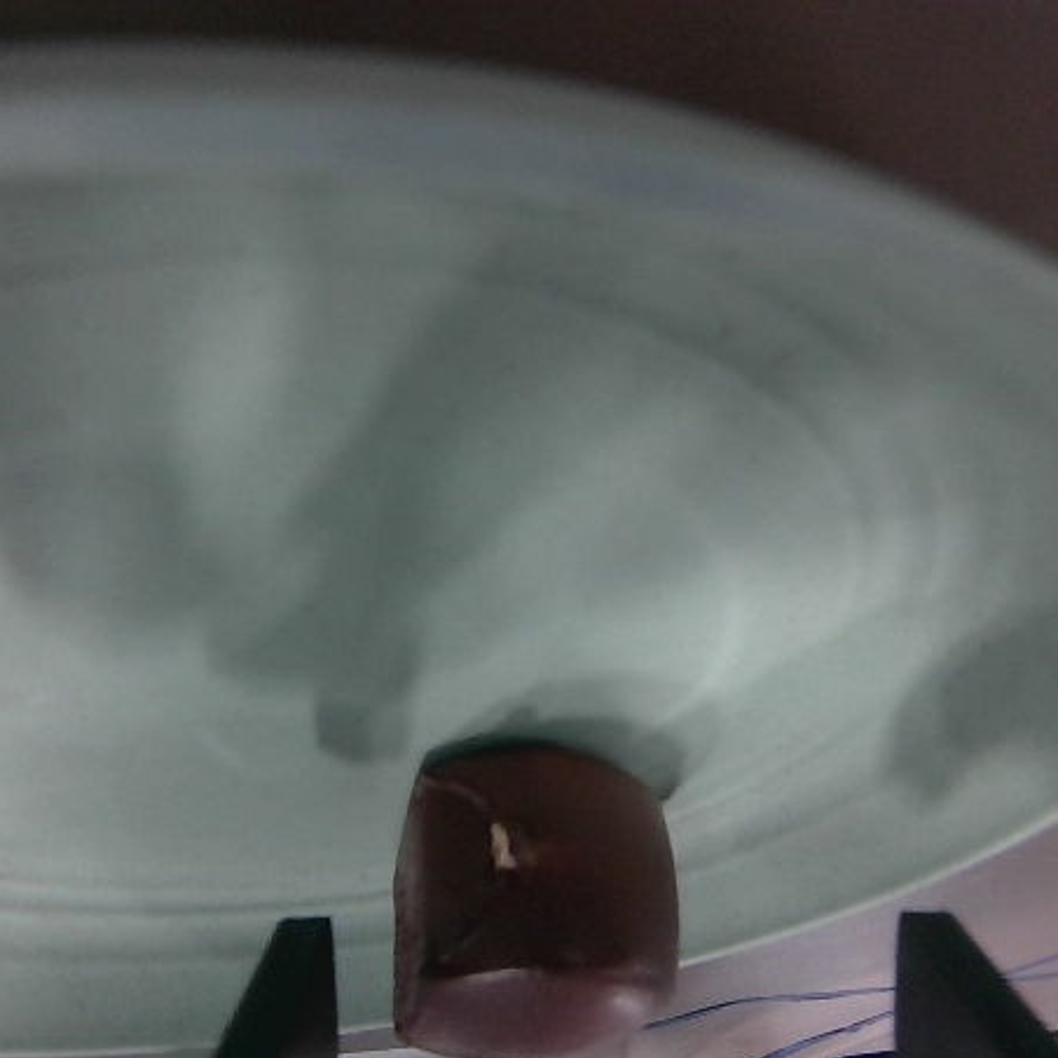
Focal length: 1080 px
Not the length, the width: how wide is the bun? [centimetres] Number only. -> 4.0
Find the depth of the bun. [centimetres] Number only. -> 13.8
